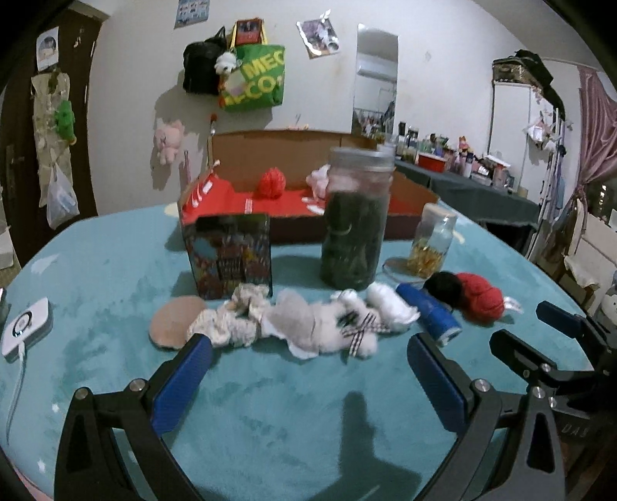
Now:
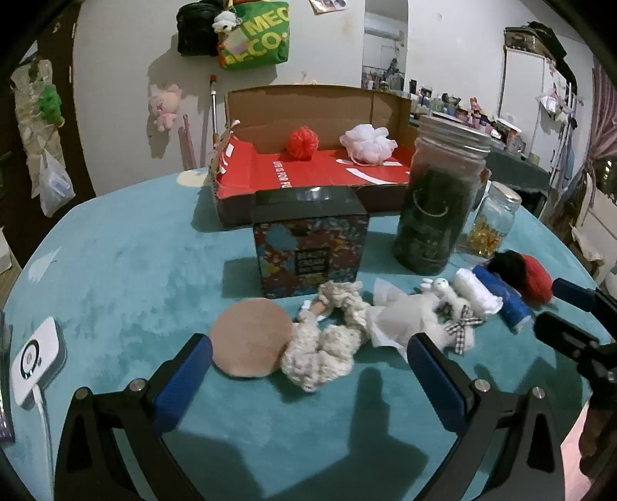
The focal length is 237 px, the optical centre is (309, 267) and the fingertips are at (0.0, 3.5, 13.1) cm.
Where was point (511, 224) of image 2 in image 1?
[448, 243]
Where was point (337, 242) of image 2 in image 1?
[247, 254]
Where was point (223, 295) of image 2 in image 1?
[172, 295]
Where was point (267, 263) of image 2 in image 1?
[197, 269]
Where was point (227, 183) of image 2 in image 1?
[195, 213]
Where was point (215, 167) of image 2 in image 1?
[185, 199]
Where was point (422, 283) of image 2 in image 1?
[332, 295]
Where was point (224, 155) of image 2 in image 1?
[199, 190]
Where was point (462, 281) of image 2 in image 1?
[373, 293]
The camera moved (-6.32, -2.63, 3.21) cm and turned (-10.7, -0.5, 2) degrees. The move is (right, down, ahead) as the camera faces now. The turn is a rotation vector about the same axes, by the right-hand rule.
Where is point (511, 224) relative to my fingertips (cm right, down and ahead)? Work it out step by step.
In image 1: (448, 243)
Lens distortion: too large to triangulate
Depth by eye ≈ 17.4 cm
Right of the camera ≈ 20.7 cm
Down from the camera ≈ -4.4 cm
Offset = (right, down, depth) - fingertips = (20.7, -4.4, 17.4) - (0.0, 3.5, 13.1) = (20.7, -7.9, 4.3) cm
Between the fingers? no
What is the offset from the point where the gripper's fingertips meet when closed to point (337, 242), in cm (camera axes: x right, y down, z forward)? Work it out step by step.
In image 1: (247, 254)
Lens distortion: small
With the camera's turn undone = (247, 254) rotated by (10.7, 0.5, -2) degrees = (246, 211)
Shift in x = 246 - 337 = -91 px
Pixels from centre = 246 - 309 = -63 px
Depth = (focal length * move right - pixels from centre * move ahead) / shift = (237 * (-6.32) - (-63) * 3.21) / (-91) = (-1497.84 - (-202.23)) / (-91) = -1295.61 / (-91) = 14.2 cm
Right of the camera = (x - centre x) * depth / focal length = (337 - 309) * 14.2 / 237 = 1.7 cm
Down from the camera = (y - centre y) * depth / focal length = (242 - 267) * 14.2 / 237 = -1.5 cm
Offset = (right, down, depth) - fingertips = (1.7, -1.5, 14.2) - (0.0, 3.5, 13.1) = (1.7, -5.0, 1.1) cm
Between the fingers? no
